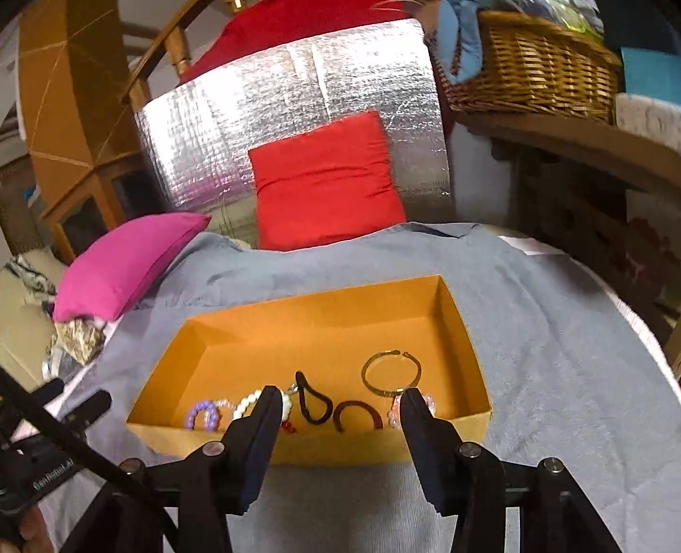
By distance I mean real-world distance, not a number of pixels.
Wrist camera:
- Between the point at x=130, y=130 and the point at x=316, y=138, what's the distance? No need to be exact.
- 727 millimeters
- between the point at x=130, y=130 and the point at x=366, y=509 which is further from camera
- the point at x=130, y=130
- Could you tell me how far apart the point at x=428, y=478 and the point at x=560, y=384 really are? No need to be exact.
- 258 millimeters
- How far is the point at x=366, y=509 located from the point at x=193, y=157? No need to be exact.
- 1052 millimeters
